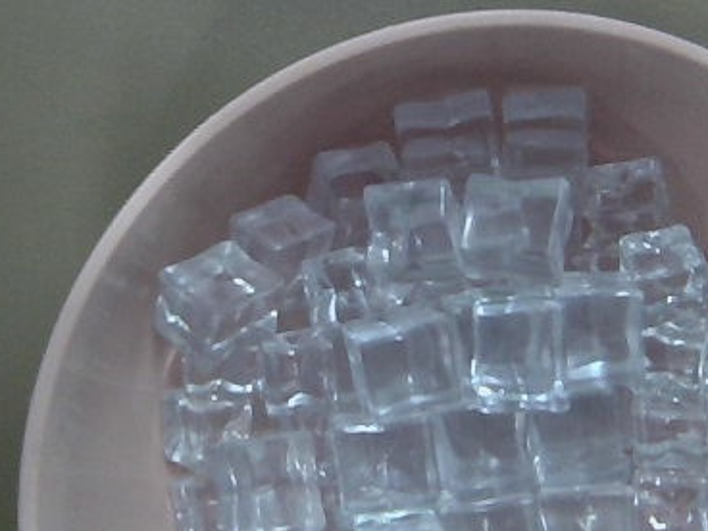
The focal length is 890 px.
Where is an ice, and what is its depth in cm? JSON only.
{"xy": [516, 222], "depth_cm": 21.8}
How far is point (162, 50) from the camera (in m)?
0.279
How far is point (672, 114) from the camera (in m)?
0.211
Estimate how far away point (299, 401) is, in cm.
22.7
